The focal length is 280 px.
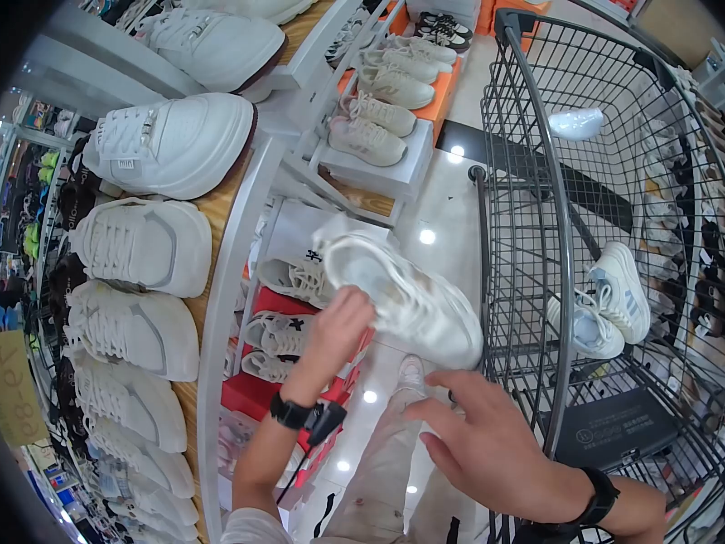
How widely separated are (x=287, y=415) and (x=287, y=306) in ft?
1.300

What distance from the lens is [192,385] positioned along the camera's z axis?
0.258 meters

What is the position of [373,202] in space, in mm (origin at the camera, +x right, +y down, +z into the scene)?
(36, -249, 985)

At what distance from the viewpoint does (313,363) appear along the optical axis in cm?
31.9

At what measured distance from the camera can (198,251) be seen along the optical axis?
20.9cm

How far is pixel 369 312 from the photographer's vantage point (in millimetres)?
310

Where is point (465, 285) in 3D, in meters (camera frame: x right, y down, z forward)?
(0.365, 0.045, 0.941)

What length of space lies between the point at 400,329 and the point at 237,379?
0.568 metres

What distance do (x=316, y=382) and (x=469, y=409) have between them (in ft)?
0.657

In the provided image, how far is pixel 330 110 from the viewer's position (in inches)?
29.75

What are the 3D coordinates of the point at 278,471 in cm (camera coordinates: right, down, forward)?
(-12.1, 26.8, 29.7)

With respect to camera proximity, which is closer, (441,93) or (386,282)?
(386,282)

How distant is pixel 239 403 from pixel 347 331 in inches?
20.35

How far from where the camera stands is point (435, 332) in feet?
1.093

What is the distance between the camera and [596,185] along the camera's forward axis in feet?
2.626

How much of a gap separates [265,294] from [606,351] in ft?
2.624

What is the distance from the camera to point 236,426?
542 millimetres

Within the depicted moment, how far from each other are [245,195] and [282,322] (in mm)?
436

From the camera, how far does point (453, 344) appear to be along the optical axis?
332mm
